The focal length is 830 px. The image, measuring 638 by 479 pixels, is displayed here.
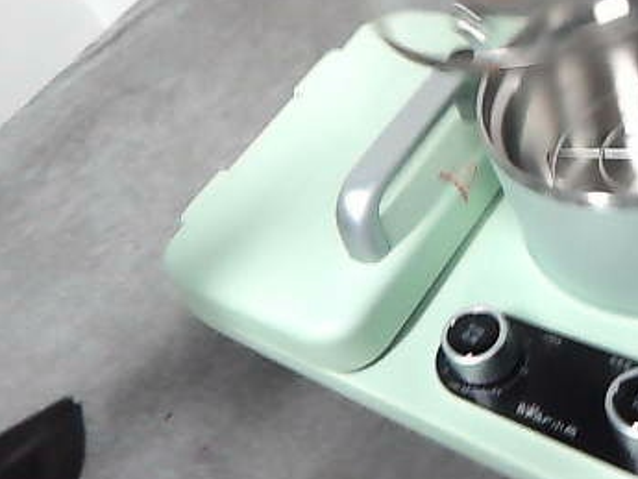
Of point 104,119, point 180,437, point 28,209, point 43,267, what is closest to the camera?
point 180,437

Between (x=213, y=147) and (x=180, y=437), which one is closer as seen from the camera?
(x=180, y=437)

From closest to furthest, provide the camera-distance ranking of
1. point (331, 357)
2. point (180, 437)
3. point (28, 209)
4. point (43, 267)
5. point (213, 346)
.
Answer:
point (331, 357) → point (180, 437) → point (213, 346) → point (43, 267) → point (28, 209)

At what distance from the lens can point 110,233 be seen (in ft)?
2.318

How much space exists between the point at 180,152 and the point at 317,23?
0.183 meters

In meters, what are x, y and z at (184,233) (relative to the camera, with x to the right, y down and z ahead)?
(-0.083, -0.004, 0.516)

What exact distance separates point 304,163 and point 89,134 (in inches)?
15.54

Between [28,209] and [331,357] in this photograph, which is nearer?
[331,357]

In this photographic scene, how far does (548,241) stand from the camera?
1.247 ft

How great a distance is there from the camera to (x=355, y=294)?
423 mm

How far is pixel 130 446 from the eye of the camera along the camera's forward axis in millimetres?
542

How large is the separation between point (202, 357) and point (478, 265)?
215 millimetres

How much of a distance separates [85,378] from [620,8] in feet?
1.403

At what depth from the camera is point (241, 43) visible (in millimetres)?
828

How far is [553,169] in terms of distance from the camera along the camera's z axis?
385mm

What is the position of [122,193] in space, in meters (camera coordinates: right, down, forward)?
(-0.171, -0.041, 0.739)

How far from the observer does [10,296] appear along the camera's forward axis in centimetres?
70.7

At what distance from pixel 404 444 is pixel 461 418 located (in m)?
0.076

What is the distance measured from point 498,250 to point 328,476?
0.512 feet

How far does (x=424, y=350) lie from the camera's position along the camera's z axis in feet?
1.381

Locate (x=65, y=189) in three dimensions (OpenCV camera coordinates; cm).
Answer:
(-23.3, -4.6, 78.3)

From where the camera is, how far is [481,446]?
377 mm

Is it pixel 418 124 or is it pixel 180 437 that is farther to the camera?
pixel 180 437
